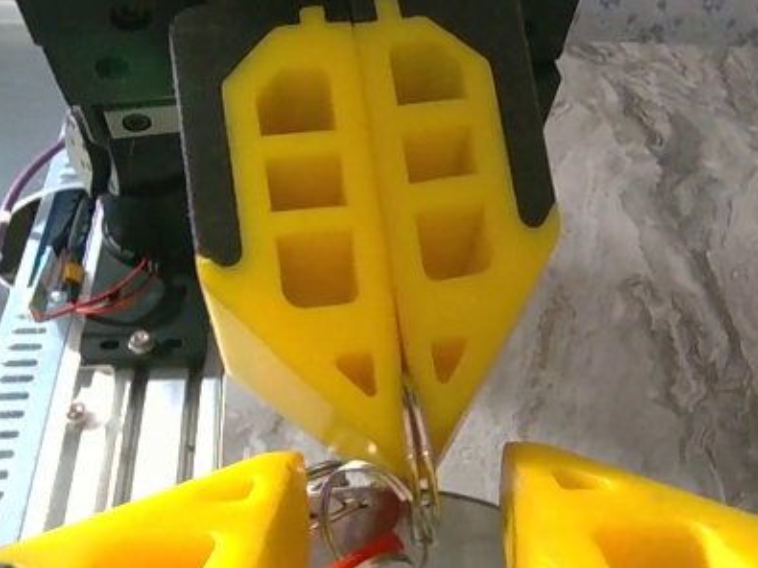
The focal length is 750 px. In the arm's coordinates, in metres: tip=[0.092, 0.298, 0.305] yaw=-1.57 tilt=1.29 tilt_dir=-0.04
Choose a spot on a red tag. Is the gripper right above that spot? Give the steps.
Red tag: pixel (369, 551)
Going straight down, the gripper lands at: (405, 487)
Error right in the picture ≈ -0.003 m
Error up in the picture ≈ 0.003 m
Picture right, in the arm's axes = (cos(yaw), sin(yaw)) = (cos(-1.57), sin(-1.57)) = (0.001, -1.000)
Picture up, in the arm's axes = (-sin(yaw), cos(yaw)) = (1.000, 0.001)
Move = error right × picture right + error up × picture up = -0.003 × (0.001, -1.000) + 0.003 × (1.000, 0.001) = (0.003, 0.003) m
Target = tip + move = (0.092, 0.298) + (0.003, 0.003) = (0.095, 0.301) m
Distance to move = √(0.003² + 0.003²) = 0.004 m
Lined up (within 0.02 m)? 0.004 < 0.02, so yes
